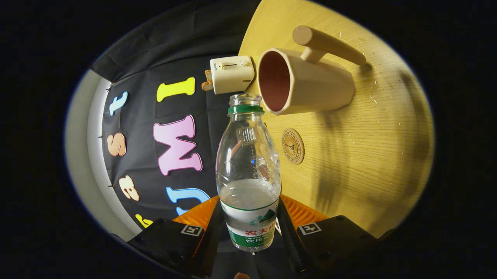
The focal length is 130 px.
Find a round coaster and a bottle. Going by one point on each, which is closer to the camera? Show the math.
Round coaster: at (292, 142), depth ~ 28.4 cm
Bottle: at (247, 161), depth ~ 9.6 cm
Depths: 9.6 < 28.4
Answer: bottle
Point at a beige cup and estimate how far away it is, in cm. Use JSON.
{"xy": [306, 85], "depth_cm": 8.8}
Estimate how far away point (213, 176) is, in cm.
64.9
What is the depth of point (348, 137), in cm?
13.9
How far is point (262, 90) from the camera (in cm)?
14.0
